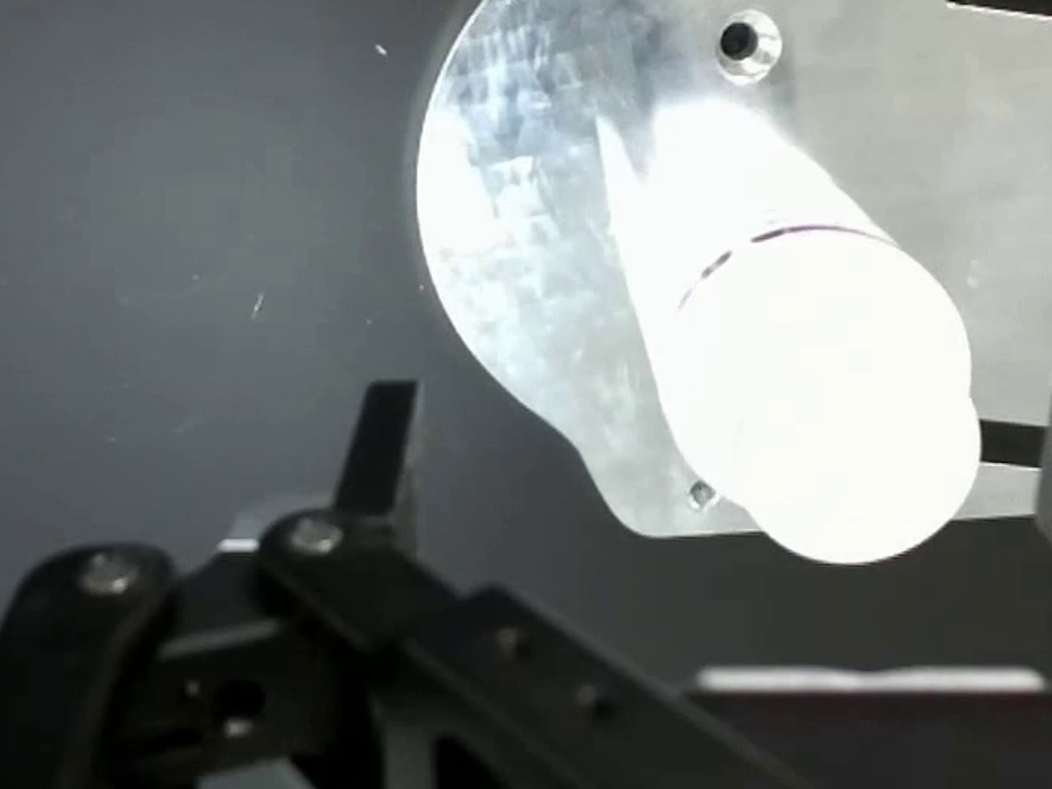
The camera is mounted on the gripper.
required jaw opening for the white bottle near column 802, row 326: 5.4 cm
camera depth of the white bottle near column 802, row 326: 19.5 cm
